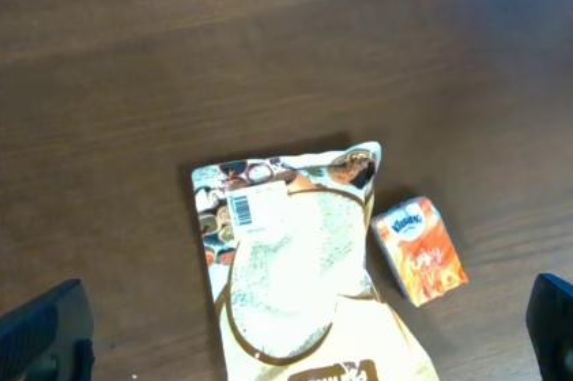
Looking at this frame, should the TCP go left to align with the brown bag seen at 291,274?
yep
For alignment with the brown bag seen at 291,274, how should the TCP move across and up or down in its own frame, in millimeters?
left: 17 millimeters / down: 172 millimeters
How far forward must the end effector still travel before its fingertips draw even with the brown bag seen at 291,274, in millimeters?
197 millimeters
